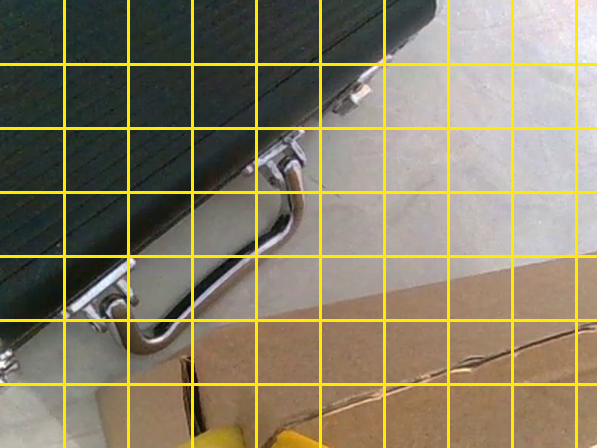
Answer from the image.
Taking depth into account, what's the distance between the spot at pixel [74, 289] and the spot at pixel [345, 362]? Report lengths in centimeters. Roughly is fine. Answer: 11
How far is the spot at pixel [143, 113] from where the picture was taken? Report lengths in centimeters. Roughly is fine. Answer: 19
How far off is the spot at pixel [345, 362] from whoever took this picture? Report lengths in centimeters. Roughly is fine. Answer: 10
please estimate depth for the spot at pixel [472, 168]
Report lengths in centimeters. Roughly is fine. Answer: 34
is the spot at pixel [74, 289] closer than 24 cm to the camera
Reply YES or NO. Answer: YES
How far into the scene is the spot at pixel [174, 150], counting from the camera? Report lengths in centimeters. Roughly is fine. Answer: 19
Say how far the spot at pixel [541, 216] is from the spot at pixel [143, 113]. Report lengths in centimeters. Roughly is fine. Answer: 25
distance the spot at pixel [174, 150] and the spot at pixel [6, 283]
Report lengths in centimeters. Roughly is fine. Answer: 7
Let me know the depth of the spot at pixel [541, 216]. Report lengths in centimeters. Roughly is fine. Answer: 35
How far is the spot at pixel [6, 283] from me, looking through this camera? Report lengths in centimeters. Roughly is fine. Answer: 16
